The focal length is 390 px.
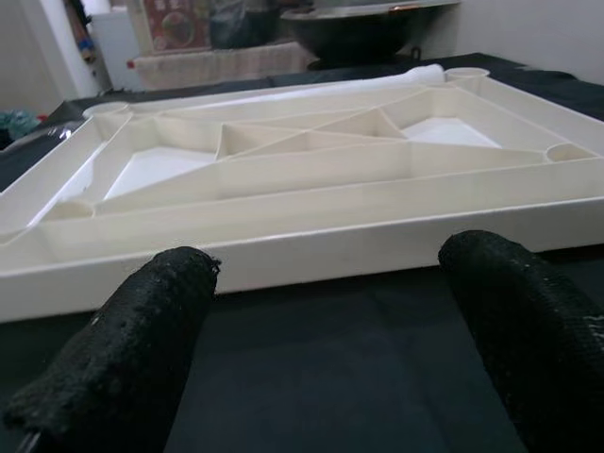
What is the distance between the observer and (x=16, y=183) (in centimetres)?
26.3

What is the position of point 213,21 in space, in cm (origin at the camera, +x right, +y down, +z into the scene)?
(-25.0, -55.1, 101.7)

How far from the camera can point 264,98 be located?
43.7cm

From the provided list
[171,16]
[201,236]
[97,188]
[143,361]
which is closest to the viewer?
[143,361]

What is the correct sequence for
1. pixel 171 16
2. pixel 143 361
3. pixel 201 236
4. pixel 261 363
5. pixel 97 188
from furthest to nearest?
1. pixel 171 16
2. pixel 97 188
3. pixel 201 236
4. pixel 261 363
5. pixel 143 361

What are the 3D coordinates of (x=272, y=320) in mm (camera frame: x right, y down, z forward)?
(-18, 47, 199)

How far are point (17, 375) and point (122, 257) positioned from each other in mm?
76

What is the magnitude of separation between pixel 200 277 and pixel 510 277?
2.63 inches

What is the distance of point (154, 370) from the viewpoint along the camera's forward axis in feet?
0.223

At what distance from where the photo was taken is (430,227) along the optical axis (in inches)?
7.99

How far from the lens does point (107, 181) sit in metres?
0.341

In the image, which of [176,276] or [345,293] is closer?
[176,276]

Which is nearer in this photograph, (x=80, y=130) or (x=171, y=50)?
(x=80, y=130)

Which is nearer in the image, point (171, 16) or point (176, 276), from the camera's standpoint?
point (176, 276)

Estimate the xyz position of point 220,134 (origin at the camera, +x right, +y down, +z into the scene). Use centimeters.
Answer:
(-8.4, -9.1, 37.2)

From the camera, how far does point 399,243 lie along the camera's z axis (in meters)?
0.207

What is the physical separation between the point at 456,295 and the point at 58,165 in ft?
1.091

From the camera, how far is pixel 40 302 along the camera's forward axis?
7.87 inches

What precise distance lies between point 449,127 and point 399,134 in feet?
0.309

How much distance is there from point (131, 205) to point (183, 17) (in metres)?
0.961

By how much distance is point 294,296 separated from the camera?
21.1 centimetres

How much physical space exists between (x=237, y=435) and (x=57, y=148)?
29.0cm

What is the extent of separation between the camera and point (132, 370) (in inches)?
2.45
